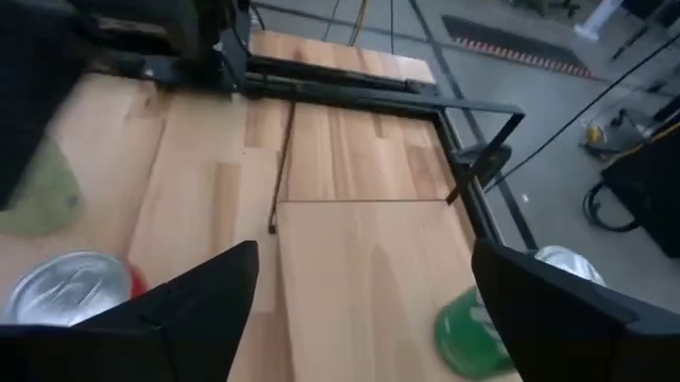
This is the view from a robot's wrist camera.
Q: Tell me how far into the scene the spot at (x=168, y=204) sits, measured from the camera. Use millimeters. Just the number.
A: 351
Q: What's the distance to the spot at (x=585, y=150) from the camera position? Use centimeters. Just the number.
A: 214.1
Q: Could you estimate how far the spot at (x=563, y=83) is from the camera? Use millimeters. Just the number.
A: 2665
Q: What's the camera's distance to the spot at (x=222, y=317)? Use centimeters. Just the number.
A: 8.1
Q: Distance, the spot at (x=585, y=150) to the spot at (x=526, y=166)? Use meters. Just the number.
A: 0.598
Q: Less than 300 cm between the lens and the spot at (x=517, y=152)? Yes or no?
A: yes
